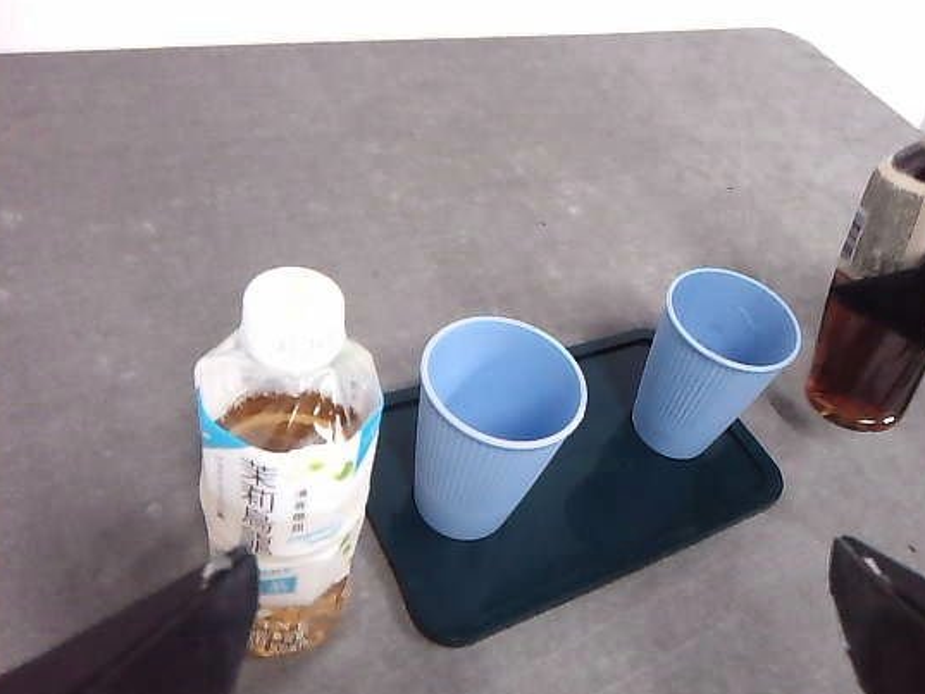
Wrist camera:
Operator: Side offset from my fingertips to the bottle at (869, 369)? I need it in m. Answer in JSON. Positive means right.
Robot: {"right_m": 0.210}
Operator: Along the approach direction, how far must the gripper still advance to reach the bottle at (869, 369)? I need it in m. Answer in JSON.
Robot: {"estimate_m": 0.378}
